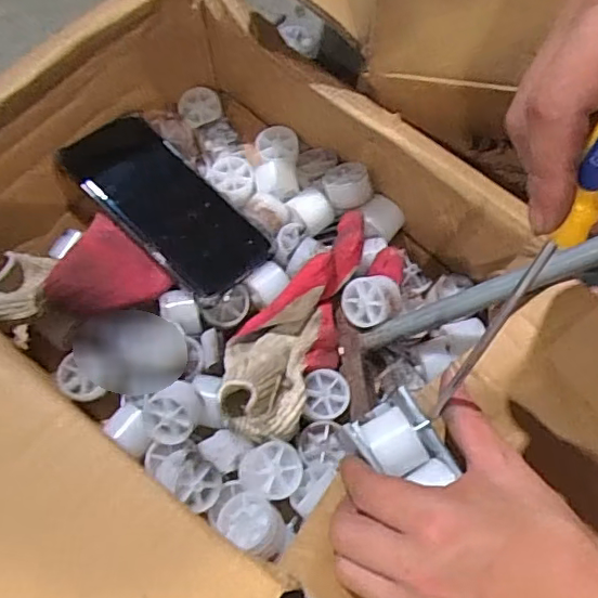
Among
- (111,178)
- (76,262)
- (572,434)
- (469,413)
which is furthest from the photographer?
(111,178)

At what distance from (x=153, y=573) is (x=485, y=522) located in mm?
156

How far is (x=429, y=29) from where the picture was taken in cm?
36.8

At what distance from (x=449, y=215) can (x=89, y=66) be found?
0.902ft

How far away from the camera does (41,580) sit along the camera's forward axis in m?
0.290

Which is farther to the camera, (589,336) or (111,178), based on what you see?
(111,178)

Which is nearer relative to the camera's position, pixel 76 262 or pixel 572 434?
pixel 572 434

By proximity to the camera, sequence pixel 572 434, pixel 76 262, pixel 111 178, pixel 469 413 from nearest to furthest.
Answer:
1. pixel 469 413
2. pixel 572 434
3. pixel 76 262
4. pixel 111 178

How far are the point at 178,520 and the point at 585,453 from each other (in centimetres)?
23.6

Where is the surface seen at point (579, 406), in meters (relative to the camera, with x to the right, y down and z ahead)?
(0.164, 0.063, 0.355)

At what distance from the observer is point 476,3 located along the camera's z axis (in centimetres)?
35.6

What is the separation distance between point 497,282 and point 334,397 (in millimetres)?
134

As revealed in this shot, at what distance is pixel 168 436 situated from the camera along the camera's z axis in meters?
0.394

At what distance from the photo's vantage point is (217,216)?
0.464 metres

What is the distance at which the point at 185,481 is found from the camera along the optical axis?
0.376m

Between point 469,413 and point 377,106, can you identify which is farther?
point 377,106

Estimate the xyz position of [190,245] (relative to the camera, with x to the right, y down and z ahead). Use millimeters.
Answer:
(-80, -39, 443)

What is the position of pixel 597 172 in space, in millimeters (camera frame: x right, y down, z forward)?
(101, -43, 204)

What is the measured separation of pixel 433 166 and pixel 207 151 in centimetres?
20.3

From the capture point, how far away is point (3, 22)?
607 mm

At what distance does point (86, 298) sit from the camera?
0.415 meters

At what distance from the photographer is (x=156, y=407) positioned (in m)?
0.394

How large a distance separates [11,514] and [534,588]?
24.3cm
